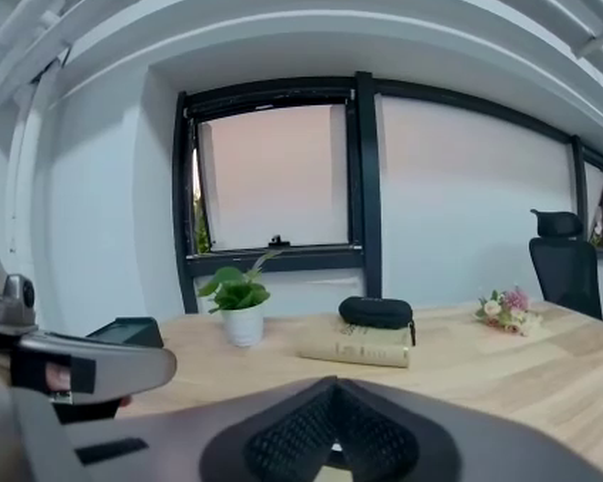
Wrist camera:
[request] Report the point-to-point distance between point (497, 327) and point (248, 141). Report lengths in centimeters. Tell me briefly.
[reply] I'd say 128.2 centimetres.
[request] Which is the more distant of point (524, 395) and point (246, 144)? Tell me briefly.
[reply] That's point (246, 144).
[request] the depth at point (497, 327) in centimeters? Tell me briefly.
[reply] Its depth is about 37.1 centimetres.
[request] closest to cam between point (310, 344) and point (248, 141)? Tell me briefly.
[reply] Pretty sure it's point (310, 344).
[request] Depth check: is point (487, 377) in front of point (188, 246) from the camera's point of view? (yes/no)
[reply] yes
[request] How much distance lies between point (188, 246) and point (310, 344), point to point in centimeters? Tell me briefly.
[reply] Around 85.9 centimetres, point to point.
